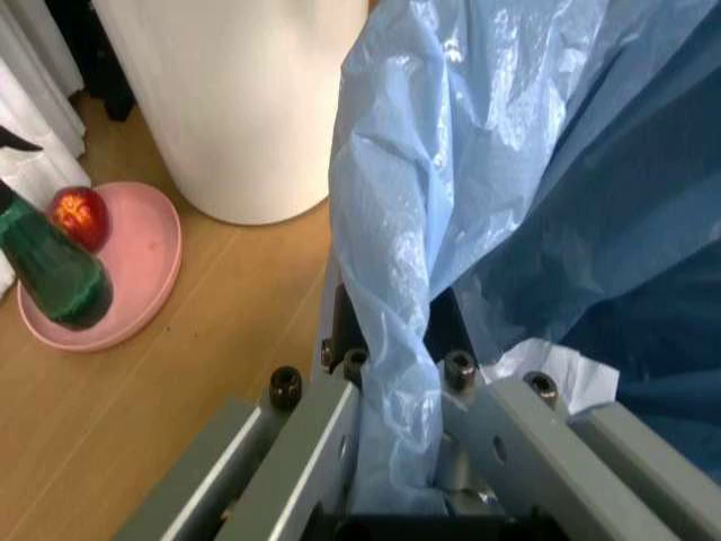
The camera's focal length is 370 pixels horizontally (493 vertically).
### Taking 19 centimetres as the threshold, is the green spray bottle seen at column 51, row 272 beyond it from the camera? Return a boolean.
true

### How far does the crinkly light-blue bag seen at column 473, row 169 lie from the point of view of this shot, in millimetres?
121 millimetres

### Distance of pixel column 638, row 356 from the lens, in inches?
8.6 inches

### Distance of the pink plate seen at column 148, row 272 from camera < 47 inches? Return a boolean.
true

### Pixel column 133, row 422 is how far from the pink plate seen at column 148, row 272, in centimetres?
16.1 centimetres

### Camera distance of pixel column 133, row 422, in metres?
0.455 metres

